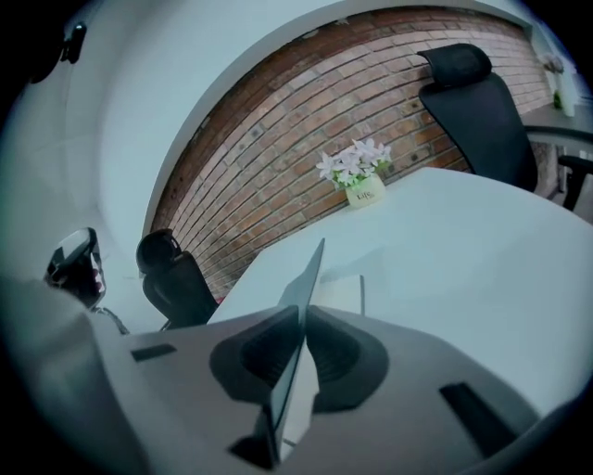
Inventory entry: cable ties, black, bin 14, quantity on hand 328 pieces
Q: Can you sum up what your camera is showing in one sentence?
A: A wide, round-edged view shows a white table with a small pot of pale flowers on it, black chairs around it and a brick wall behind.
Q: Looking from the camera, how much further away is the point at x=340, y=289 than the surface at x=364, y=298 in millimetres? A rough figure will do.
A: 28 mm.
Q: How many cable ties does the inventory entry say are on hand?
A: 328 pieces
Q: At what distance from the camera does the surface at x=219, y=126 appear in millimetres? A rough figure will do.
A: 497 mm.
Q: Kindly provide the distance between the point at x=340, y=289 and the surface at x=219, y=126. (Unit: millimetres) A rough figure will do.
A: 800 mm.
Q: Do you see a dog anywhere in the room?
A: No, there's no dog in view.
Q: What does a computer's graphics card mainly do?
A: It processes and produces the images that are shown on the screen.
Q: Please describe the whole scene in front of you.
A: I'm looking across a white table in what looks like an office, with my gripper in the foreground and a thin, flat object between its dark jaws. A pot of pale flowers stands toward the far edge of the table. Black chairs with headrests are nearby, and a brick wall framed by white curves behind them.
